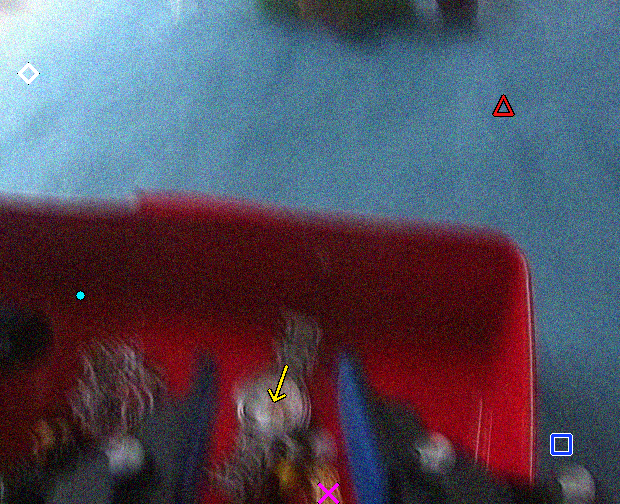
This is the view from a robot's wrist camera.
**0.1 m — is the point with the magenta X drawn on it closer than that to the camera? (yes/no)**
No

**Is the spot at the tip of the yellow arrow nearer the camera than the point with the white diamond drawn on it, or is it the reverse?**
The spot at the tip of the yellow arrow

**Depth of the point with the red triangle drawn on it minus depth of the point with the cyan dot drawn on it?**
0.05 m

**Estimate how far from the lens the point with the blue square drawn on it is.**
0.17 m

